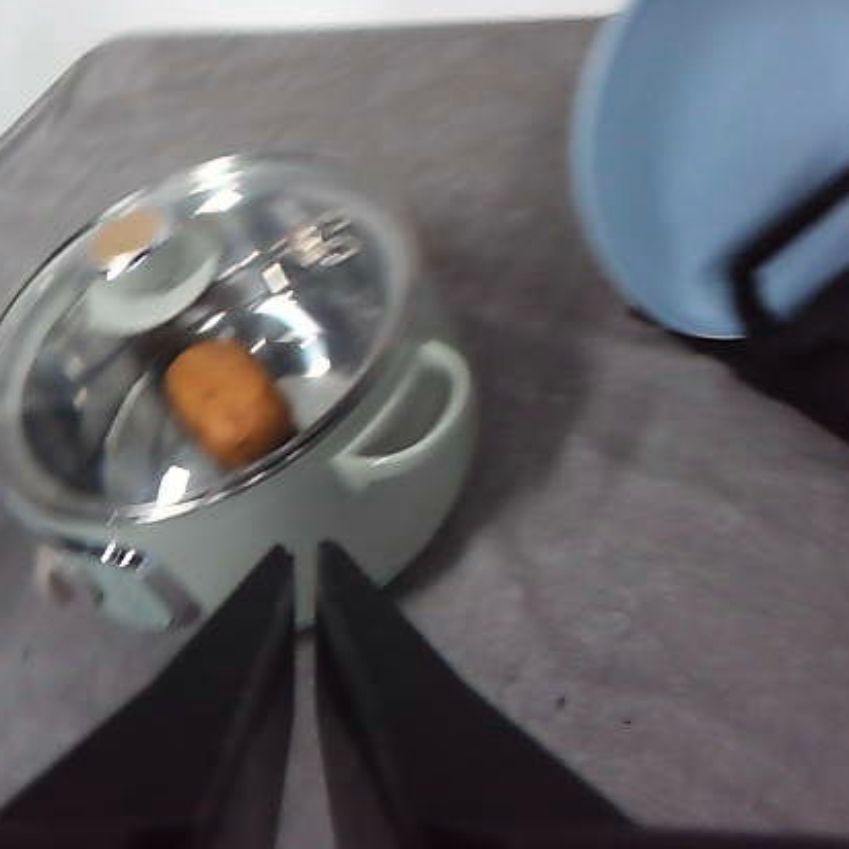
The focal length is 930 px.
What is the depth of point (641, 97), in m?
0.440
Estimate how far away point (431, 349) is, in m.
0.416
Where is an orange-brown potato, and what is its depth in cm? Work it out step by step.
Pixel: (223, 394)
Edges: (189, 432), (265, 371)
Apparent size = sqrt((265 - 189)^2 + (432 - 371)^2) = 97 px
True size: about 5.1 cm
Distance = focal length * true size / apparent size = 930 * 5.1 / 97 = 48.9 cm
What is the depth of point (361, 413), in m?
0.394
